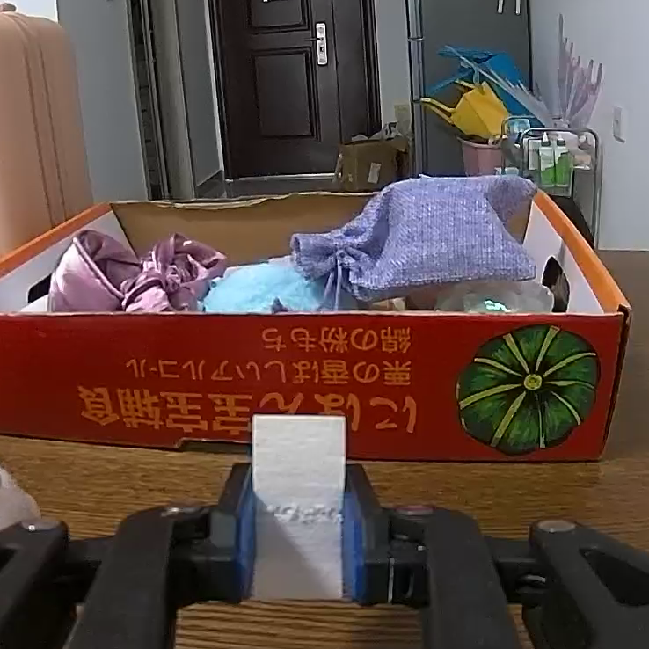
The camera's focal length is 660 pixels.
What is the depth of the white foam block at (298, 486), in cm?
13.3
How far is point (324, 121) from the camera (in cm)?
462.5
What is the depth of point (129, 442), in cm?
29.9
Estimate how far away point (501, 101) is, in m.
2.39
